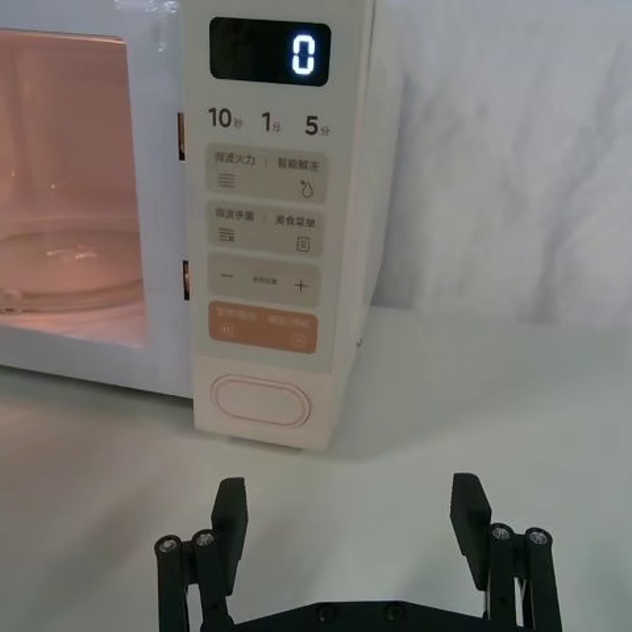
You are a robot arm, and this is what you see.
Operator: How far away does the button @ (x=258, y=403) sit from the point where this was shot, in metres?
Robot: 0.293
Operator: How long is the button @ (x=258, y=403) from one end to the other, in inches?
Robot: 2.3
